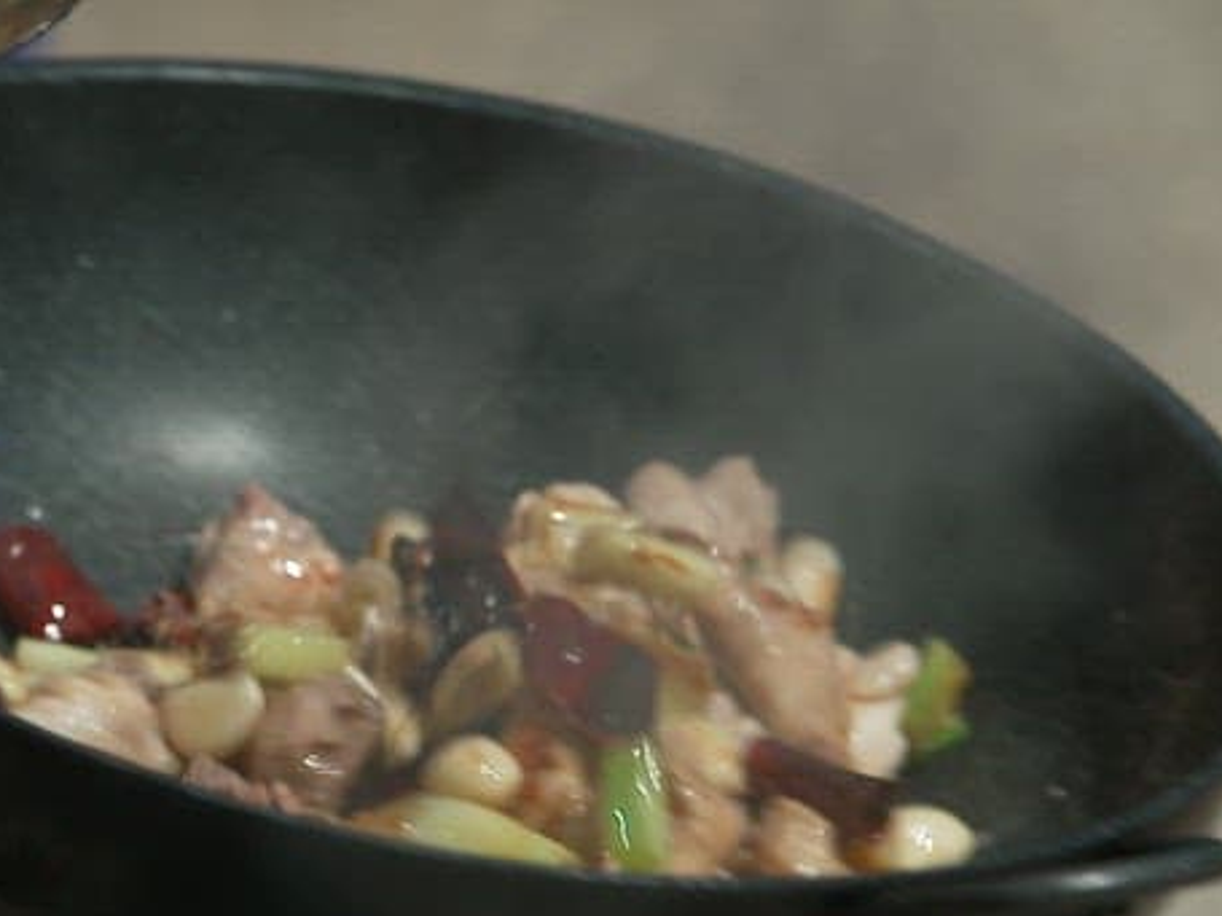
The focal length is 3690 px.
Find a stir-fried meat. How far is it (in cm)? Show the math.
Location: (780, 664)
Edge pixels: (723, 586), (847, 758)
Size in pixels = √((847 − 723)² + (758 − 586)²) = 212 px
True size ≈ 4.1 cm
Depth = focal length × true size ÷ size in pixels = 3690 × 4.1 ÷ 212 = 71.4 cm
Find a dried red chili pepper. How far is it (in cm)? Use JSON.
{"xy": [44, 586], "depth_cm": 72.9}
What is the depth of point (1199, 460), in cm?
70.2
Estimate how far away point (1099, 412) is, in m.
0.729
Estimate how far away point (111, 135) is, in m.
0.770
